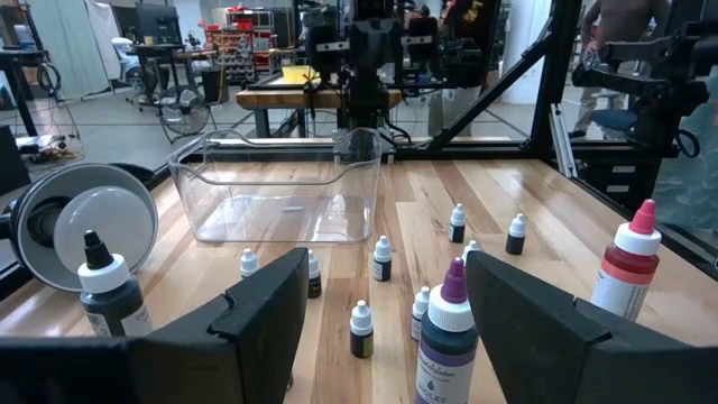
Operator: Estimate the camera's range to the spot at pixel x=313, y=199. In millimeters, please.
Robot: 422mm
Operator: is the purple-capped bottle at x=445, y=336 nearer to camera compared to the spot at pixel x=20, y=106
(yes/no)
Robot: yes
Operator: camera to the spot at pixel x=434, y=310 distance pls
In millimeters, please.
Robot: 179mm
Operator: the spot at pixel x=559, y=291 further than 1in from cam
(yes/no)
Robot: yes
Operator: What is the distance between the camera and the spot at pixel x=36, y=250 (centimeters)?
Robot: 34.7cm
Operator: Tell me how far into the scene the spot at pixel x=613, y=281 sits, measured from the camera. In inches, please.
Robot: 11.3in
